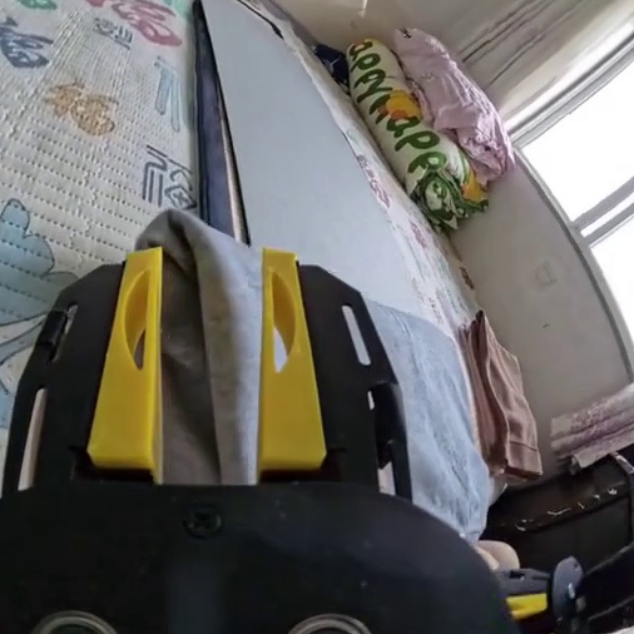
Q: camera to the spot at pixel (285, 93) distance pls
Use mm.
A: 736 millimeters
Q: quick q: the spot at pixel (389, 257) under 1000 millimeters from the cam? Answer yes or no.
A: yes
Q: please estimate depth for the spot at pixel (130, 19)
Use mm.
A: 386 millimeters
Q: For the spot at pixel (490, 196) and the spot at pixel (389, 242), whose distance to the camera is larger?
A: the spot at pixel (490, 196)
Q: Find the depth of the spot at pixel (381, 196). Use mm.
A: 1060 millimeters
Q: the depth at the spot at pixel (465, 148), in mm?
A: 1609 millimeters
